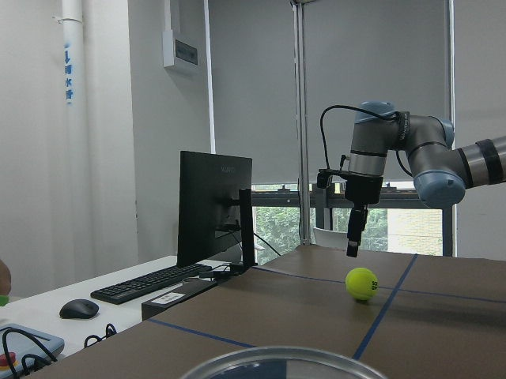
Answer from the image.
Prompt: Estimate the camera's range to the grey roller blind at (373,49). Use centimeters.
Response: 239.1 centimeters

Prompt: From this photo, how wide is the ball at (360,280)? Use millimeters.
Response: 65 millimeters

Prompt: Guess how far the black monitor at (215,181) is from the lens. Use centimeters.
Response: 114.0 centimeters

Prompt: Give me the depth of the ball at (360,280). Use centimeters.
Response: 77.8 centimeters

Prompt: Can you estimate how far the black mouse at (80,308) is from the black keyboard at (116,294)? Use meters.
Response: 0.141 meters

